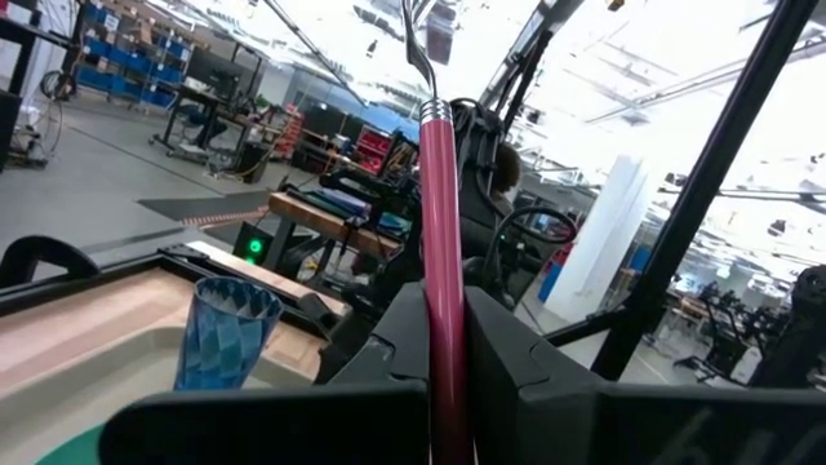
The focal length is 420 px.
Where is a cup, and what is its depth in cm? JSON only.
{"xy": [211, 346], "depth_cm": 39.9}
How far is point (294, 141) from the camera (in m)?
5.409
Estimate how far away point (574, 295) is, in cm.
488.0
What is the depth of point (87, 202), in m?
2.863
